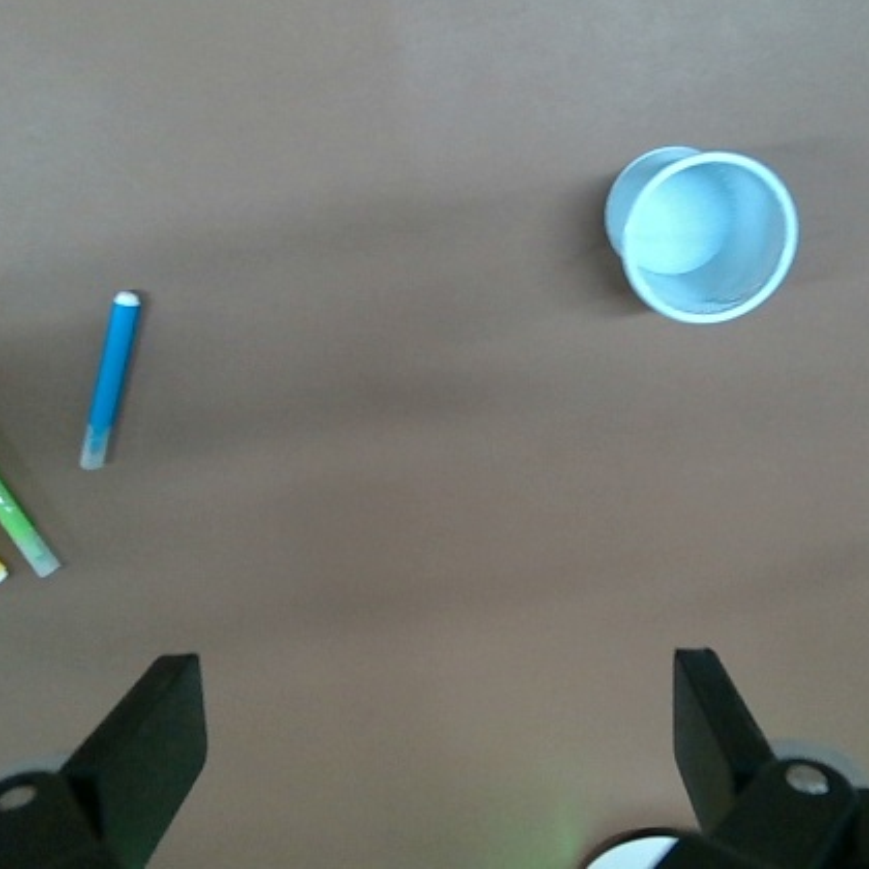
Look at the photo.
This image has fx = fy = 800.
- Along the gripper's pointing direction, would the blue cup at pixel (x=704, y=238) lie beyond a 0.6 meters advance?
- no
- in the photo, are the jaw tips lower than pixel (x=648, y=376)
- Yes.
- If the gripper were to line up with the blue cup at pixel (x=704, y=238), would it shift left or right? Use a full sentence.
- For alignment with the blue cup at pixel (x=704, y=238), the direction of travel is right.
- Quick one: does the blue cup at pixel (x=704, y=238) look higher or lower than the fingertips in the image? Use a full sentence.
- In the image, the blue cup at pixel (x=704, y=238) appears higher than the fingertips.
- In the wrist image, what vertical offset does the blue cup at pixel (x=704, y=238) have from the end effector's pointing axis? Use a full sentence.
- According to the wrist camera, the blue cup at pixel (x=704, y=238) sits relative to the claw's center line at 0.106 meters up.
